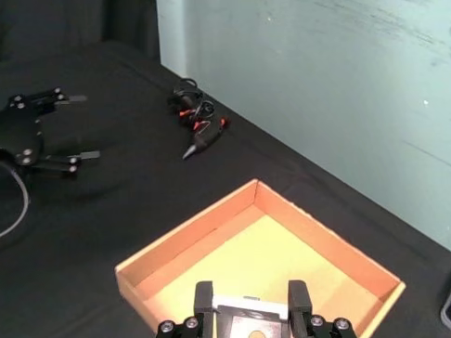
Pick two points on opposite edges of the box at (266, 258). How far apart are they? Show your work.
True size ≈ 24.4 cm
Endpoints: (140, 251), (380, 266)
Apparent size = √((380 - 140)² + (266 - 251)²) = 240 px
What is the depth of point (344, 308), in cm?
37.5
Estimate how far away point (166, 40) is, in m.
1.10
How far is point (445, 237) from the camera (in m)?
0.73
